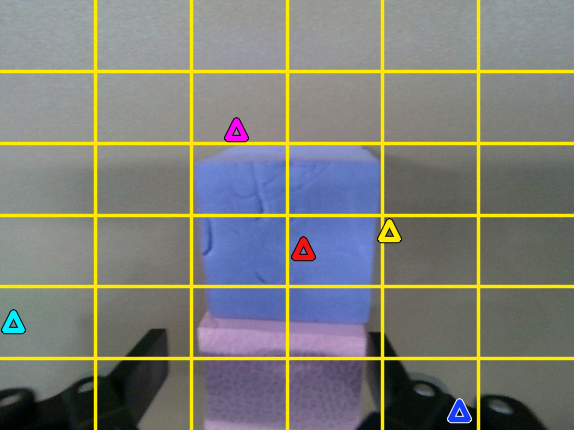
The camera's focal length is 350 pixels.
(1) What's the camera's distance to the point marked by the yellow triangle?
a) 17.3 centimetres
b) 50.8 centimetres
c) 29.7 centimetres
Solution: a
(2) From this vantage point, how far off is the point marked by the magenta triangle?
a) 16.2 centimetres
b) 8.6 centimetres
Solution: a
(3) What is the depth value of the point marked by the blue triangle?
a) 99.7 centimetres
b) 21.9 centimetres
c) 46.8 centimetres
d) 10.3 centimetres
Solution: d
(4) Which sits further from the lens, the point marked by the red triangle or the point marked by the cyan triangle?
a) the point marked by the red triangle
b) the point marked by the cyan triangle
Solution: b
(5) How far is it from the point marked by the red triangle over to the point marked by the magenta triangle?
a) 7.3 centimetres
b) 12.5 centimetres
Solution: a
